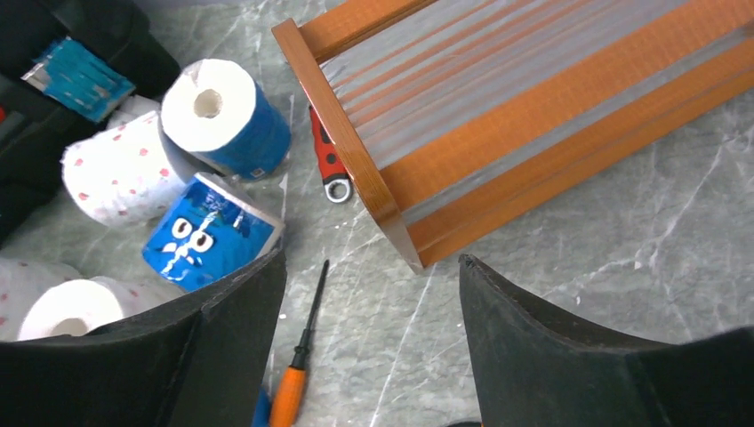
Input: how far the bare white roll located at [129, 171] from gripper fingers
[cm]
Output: Approximately 37.5 cm
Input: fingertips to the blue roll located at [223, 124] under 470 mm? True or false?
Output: True
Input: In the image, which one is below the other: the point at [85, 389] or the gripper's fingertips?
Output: The point at [85, 389]
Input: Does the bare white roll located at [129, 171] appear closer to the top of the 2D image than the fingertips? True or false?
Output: True
